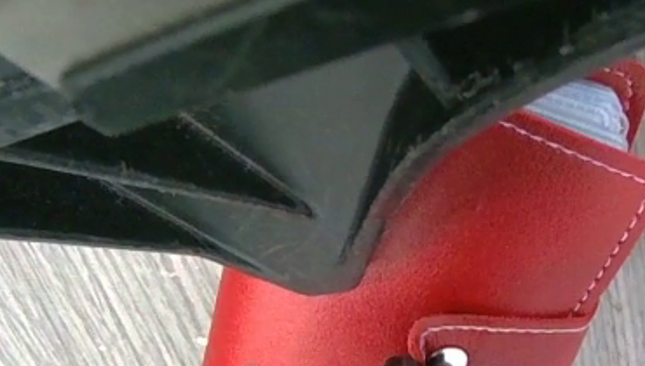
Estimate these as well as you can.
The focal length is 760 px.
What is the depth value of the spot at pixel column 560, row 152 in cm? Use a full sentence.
From where the picture was taken, the spot at pixel column 560, row 152 is about 12.8 cm away.
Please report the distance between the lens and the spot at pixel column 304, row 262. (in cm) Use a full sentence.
Measured from the camera, the spot at pixel column 304, row 262 is 12.3 cm away.
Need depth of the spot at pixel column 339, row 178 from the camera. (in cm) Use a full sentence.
In this image, the depth of the spot at pixel column 339, row 178 is roughly 9.8 cm.
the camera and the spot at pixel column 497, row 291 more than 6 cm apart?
Yes
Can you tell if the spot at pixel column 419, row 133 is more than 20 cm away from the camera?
No
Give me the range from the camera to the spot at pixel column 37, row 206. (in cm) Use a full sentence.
The spot at pixel column 37, row 206 sits 9.9 cm from the camera.
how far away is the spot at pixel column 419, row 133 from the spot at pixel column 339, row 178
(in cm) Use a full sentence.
In the real scene, the spot at pixel column 339, row 178 and the spot at pixel column 419, row 133 are separated by 2.6 cm, point to point.
